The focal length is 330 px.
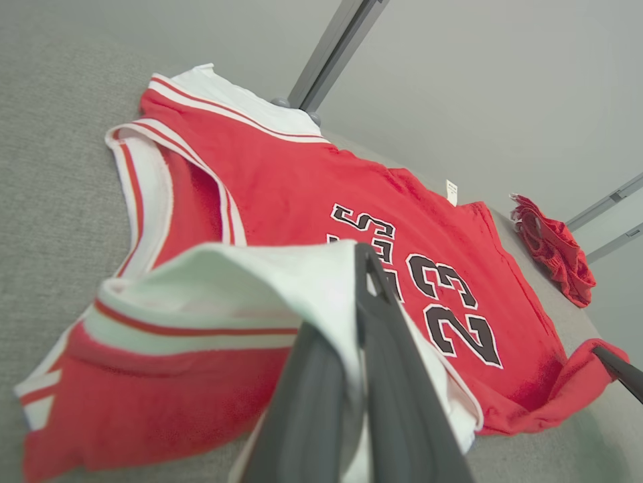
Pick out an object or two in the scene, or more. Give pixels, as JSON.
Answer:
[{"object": "white cloth", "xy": [254, 281]}]

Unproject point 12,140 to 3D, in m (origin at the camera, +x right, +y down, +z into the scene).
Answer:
(-0.156, -0.051, 0.176)

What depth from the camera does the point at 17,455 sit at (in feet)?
0.373

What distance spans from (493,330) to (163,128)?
0.308m

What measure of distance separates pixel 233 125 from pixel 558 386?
35.2 cm

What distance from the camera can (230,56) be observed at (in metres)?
0.568

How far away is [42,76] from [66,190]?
10.0cm

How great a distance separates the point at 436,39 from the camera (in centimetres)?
57.7

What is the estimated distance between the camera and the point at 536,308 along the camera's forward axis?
14.35 inches

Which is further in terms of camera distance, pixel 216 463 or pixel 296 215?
pixel 296 215

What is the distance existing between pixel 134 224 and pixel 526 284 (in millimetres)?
427

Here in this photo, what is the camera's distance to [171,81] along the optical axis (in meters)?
0.259

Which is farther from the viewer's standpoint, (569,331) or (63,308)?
(569,331)

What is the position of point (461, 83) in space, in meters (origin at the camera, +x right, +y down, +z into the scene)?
(0.297, -0.338, 0.653)

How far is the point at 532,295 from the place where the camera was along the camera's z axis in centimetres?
37.9

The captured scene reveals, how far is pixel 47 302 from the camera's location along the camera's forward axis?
143 millimetres

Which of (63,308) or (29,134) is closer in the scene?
(63,308)

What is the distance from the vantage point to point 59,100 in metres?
0.209
